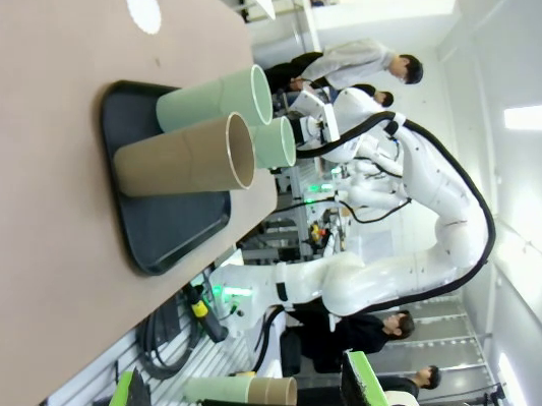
[request] width of the tan cup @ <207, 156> more than 4 centimeters?
[reply] Yes.
[request] Toward which side of the image, left or right, must the tray @ <162, 227> move to be horizontally centred?
[reply] right
[request] If the tray @ <162, 227> were slid to the tan cup, which way would it move in the image, down or up?
[reply] up
